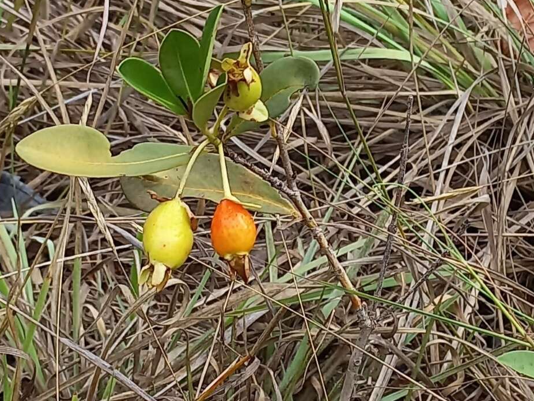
1. Let's figure out how wide the unripe green fruit located at 168,233 is. [mm] Roughly is fine.
13 mm
2. Estimate the camera's range to the unripe green fruit located at 168,233. [mm] Roughly is fine.
358 mm
3. How far away from the viewer does the plant stem located at 298,196 sit, in mm? Roughly is fine.
406 mm
